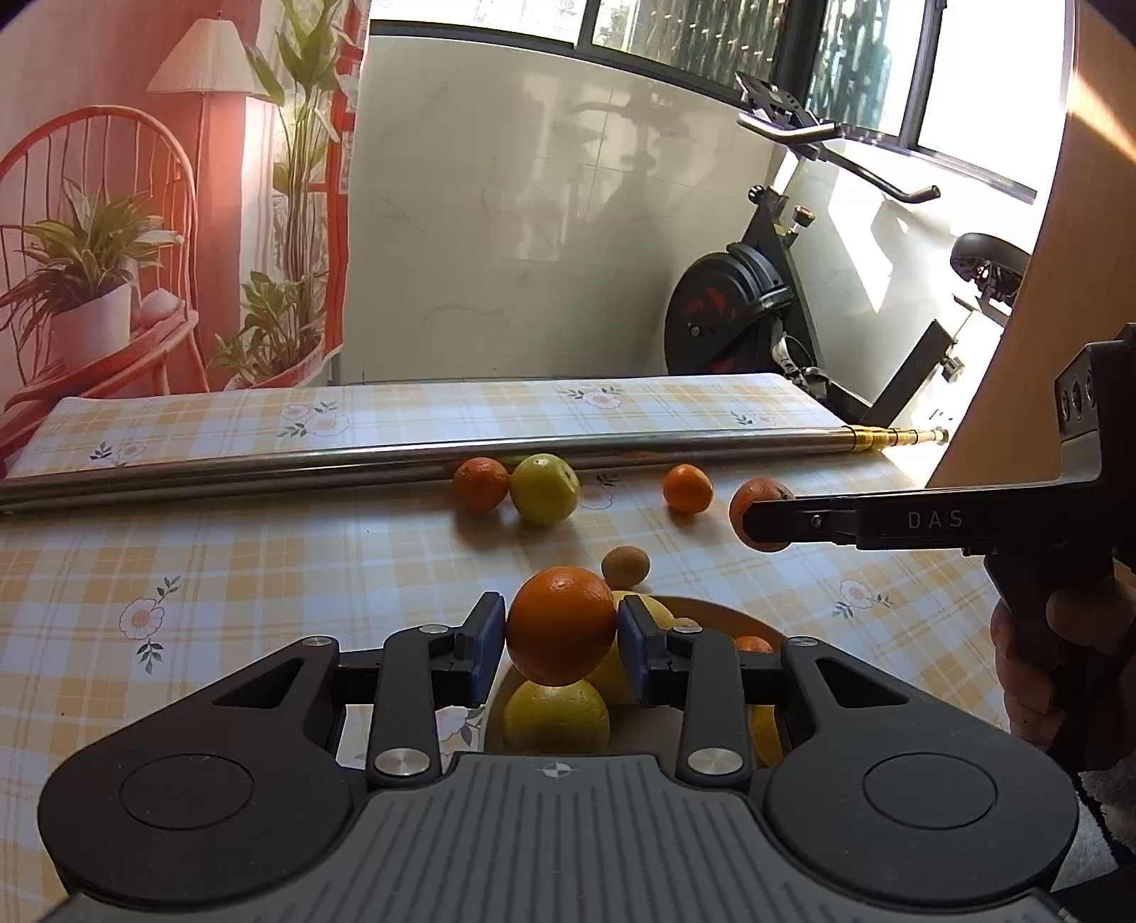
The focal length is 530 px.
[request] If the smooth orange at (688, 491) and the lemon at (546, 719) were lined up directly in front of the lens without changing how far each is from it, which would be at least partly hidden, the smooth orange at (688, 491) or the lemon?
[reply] the smooth orange
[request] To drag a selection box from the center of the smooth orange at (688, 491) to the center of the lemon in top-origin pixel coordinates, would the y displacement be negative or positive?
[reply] positive
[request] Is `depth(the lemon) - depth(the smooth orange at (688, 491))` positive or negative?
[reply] negative
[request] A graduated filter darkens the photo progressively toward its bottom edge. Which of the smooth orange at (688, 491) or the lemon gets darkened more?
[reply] the lemon
